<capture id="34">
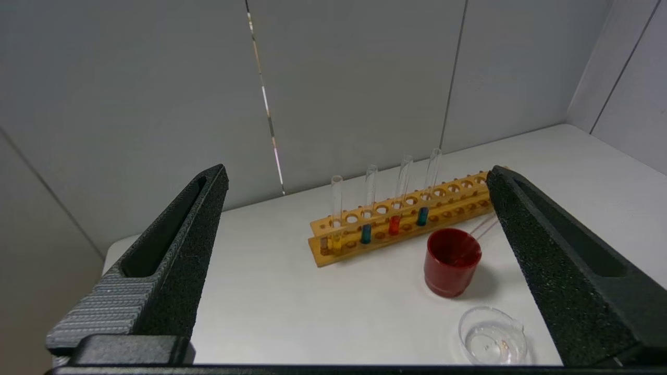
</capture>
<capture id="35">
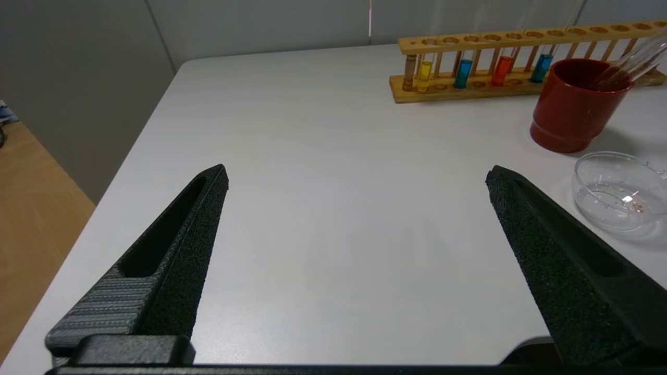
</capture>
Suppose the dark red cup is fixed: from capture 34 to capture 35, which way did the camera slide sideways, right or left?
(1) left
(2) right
1
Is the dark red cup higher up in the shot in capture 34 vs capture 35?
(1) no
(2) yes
1
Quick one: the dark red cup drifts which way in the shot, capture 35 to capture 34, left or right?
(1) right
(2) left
2
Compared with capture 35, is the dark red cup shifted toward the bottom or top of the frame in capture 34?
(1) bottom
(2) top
1
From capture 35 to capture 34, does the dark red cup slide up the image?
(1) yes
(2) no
2
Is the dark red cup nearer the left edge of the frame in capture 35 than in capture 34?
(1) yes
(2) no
2
